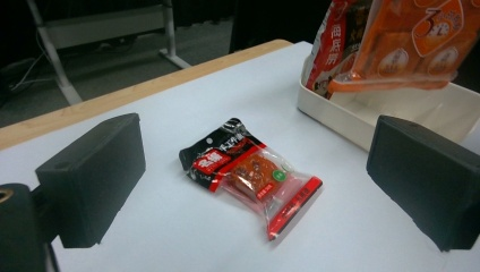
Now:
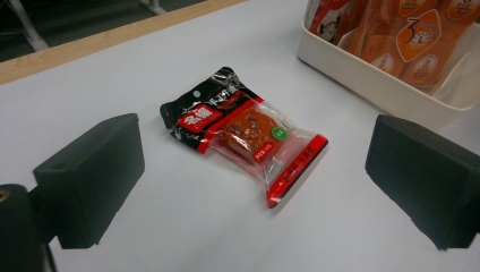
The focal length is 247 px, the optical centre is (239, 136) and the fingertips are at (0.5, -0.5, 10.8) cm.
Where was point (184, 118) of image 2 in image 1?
[199, 161]
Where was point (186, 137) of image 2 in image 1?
[199, 178]
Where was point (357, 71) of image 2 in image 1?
[348, 121]
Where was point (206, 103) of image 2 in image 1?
[217, 149]
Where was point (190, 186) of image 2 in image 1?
[202, 220]
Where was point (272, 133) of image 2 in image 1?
[272, 175]
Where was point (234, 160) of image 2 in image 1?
[240, 198]
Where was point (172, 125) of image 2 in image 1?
[188, 167]
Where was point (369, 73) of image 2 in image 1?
[359, 123]
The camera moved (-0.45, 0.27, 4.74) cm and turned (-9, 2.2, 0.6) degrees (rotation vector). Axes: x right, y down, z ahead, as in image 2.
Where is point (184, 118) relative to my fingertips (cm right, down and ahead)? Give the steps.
In image 1: (199, 161)
Lens distortion: small
Without the rotation = (199, 161) rotated by (9, -2.2, -0.6) degrees = (189, 123)
Shift in x = 189 - 184 = 5 px, too small to triangulate
Depth by eye ≈ 25.9 cm
Right of the camera = (x - centre x) * depth / focal length = (184 - 239) * 25.9 / 247 = -5.8 cm
Down from the camera = (y - centre y) * depth / focal length = (118 - 136) * 25.9 / 247 = -1.9 cm
From the fingertips = (right, down, depth) - fingertips = (-5.8, -1.9, 25.9) - (0.5, -0.5, 10.8) = (-6.3, -1.4, 15.1) cm
Between the fingers? no
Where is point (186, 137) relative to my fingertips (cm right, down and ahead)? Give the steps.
In image 1: (199, 178)
Lens distortion: small
Without the rotation = (199, 178) rotated by (9, -2.2, -0.6) degrees = (190, 139)
Shift in x = 190 - 186 = 4 px, too small to triangulate
Depth by eye ≈ 24.6 cm
Right of the camera = (x - centre x) * depth / focal length = (186 - 239) * 24.6 / 247 = -5.3 cm
Down from the camera = (y - centre y) * depth / focal length = (137 - 136) * 24.6 / 247 = 0.1 cm
From the fingertips = (right, down, depth) - fingertips = (-5.3, 0.1, 24.6) - (0.5, -0.5, 10.8) = (-5.8, 0.6, 13.8) cm
Between the fingers? no
